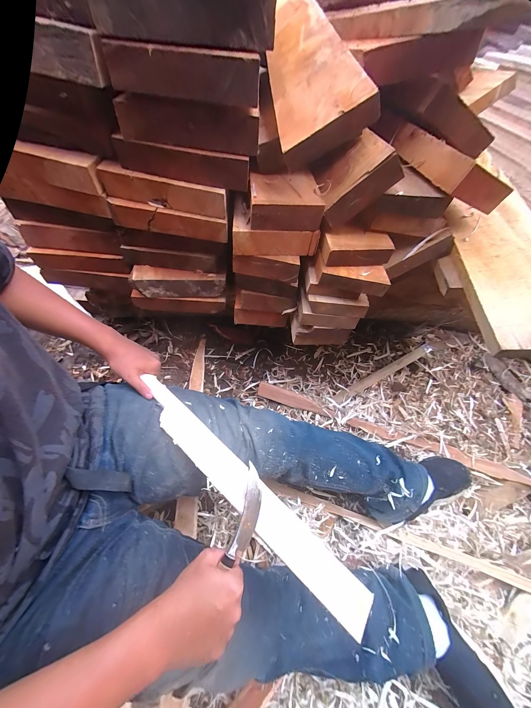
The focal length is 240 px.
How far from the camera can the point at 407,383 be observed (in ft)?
2.543

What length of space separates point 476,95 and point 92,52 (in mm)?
770

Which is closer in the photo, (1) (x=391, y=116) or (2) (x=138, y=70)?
(2) (x=138, y=70)

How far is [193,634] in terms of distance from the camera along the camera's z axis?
253mm

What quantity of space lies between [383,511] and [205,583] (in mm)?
427

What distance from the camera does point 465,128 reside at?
468mm

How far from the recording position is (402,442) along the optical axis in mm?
686

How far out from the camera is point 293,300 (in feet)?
1.696

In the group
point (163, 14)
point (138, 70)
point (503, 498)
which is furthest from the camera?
point (503, 498)

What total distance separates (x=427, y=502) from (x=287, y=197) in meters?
0.696

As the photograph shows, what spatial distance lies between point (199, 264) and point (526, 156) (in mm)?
1207

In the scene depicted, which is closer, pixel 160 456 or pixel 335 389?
pixel 160 456

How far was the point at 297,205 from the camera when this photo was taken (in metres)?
0.383

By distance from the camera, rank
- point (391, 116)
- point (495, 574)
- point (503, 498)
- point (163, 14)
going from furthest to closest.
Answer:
point (503, 498) → point (495, 574) → point (391, 116) → point (163, 14)

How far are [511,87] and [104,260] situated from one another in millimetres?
991

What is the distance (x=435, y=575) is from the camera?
1.842 ft

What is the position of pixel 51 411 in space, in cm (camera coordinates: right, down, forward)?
(-25.2, 6.8, 28.0)

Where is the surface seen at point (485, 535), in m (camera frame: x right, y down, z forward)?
(0.578, 0.476, 0.627)

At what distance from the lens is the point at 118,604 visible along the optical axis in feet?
1.044

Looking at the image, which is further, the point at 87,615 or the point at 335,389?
the point at 335,389

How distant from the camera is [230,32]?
30.0 centimetres

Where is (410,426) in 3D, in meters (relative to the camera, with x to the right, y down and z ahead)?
(0.420, 0.211, 0.692)

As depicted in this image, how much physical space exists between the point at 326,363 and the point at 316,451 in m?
0.361
